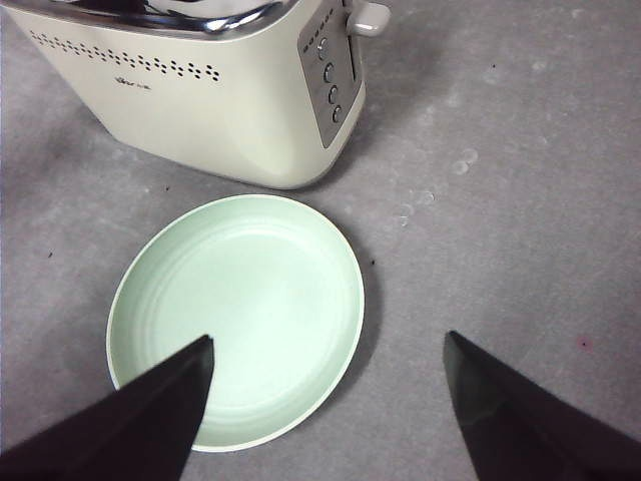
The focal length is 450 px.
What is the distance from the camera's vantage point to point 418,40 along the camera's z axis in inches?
18.99

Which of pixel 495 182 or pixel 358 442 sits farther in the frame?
pixel 495 182

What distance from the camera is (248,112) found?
1.023 ft

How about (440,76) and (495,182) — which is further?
(440,76)

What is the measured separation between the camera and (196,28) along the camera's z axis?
260mm

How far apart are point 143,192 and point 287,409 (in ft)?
0.839

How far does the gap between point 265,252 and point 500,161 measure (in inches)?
8.57

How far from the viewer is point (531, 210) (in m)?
0.368

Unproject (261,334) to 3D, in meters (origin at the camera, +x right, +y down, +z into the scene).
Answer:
(-0.052, 0.074, 0.352)

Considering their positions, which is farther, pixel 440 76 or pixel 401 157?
pixel 440 76

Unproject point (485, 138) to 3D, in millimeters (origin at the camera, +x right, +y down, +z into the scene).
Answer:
(141, -91, 409)

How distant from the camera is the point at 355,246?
1.244 ft

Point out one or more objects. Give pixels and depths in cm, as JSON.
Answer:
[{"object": "plate", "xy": [241, 312], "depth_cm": 36.3}]

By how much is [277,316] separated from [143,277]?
11.6cm

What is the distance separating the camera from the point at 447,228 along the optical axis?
37.2 cm

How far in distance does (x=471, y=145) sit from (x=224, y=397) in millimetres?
296

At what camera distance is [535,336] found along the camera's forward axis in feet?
1.056

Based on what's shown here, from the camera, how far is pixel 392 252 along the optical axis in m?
0.370
